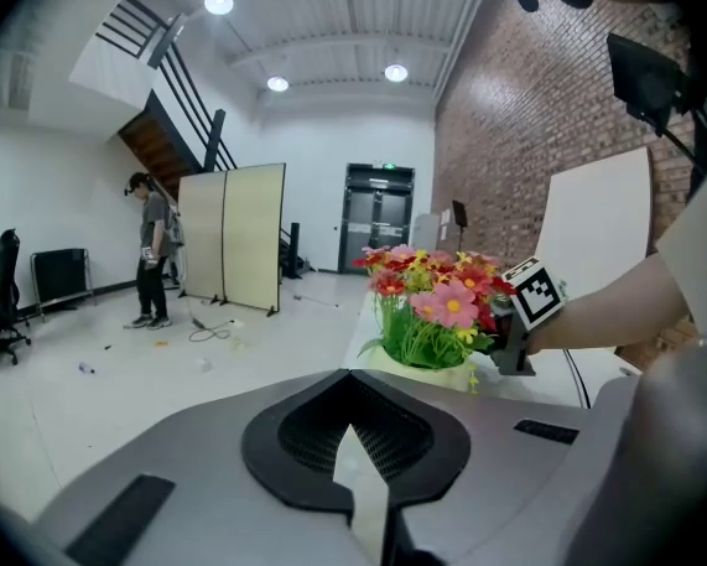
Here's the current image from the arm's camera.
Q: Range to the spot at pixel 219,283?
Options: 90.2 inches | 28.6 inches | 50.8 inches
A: 90.2 inches
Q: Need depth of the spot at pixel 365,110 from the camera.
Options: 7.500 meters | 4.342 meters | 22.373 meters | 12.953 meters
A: 4.342 meters
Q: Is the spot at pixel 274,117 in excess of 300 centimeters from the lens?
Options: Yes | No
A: Yes
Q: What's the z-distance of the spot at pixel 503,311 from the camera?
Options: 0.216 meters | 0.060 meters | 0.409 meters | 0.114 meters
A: 0.216 meters
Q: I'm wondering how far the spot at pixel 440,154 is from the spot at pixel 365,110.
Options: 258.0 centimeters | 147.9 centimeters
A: 258.0 centimeters
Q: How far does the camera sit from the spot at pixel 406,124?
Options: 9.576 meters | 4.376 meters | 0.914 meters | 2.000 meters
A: 4.376 meters
